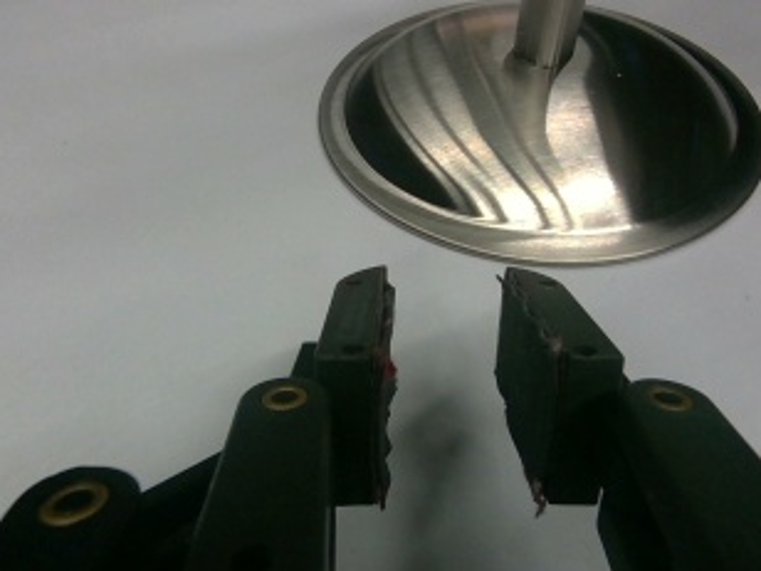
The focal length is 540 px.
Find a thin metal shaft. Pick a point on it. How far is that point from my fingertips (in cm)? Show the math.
Where the fingertips would meet: pixel (443, 306), depth ≈ 11.2 cm
Thin metal shaft: pixel (549, 43), depth ≈ 15.8 cm
Ahead = object depth - fingertip depth = 15.8 - 11.2 = 4.6 cm
Right of the fingertips ≈ 3.6 cm
Down from the fingertips ≈ -7.7 cm
Total distance = sqrt(ahead^2 + right^2 + down^2) = sqrt(4.6^2 + 3.6^2 + (-7.7)^2) = 9.7 cm
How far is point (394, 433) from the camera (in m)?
0.12
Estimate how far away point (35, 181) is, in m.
0.17
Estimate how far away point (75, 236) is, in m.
0.16
